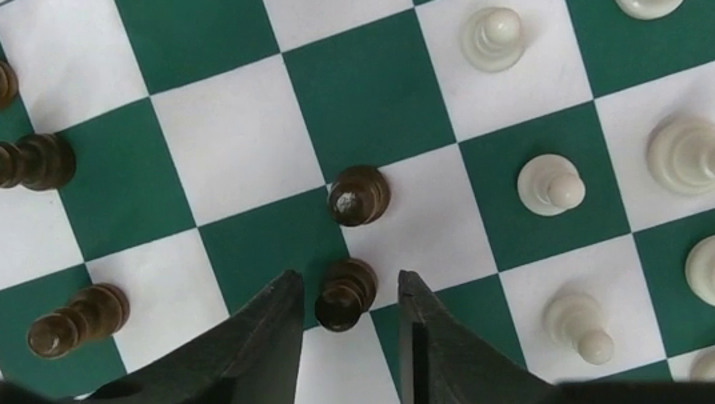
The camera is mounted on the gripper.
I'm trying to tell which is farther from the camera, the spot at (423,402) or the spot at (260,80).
spot at (260,80)
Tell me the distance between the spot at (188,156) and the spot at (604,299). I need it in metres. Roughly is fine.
0.12
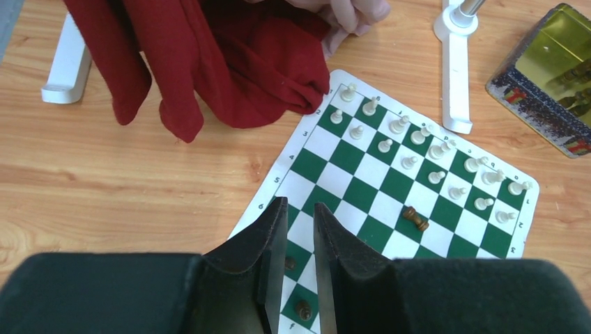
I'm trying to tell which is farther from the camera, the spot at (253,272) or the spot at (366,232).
spot at (366,232)
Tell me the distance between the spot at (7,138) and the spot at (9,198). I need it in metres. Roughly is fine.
0.07
